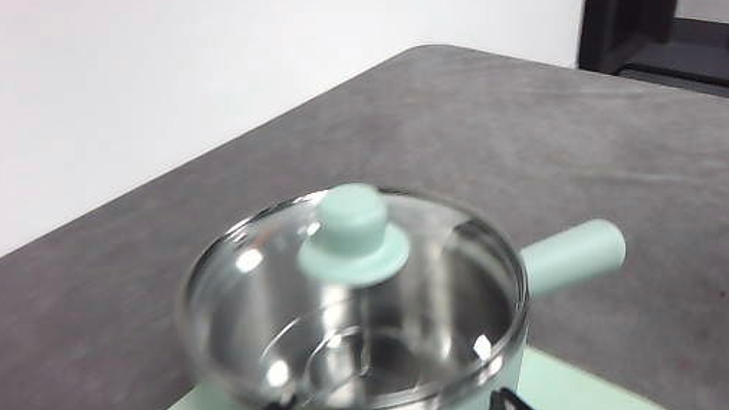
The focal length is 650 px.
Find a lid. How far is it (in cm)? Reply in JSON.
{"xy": [383, 268], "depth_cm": 28.5}
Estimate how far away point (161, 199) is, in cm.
65.2
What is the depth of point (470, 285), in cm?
33.9
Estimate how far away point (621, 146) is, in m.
0.70
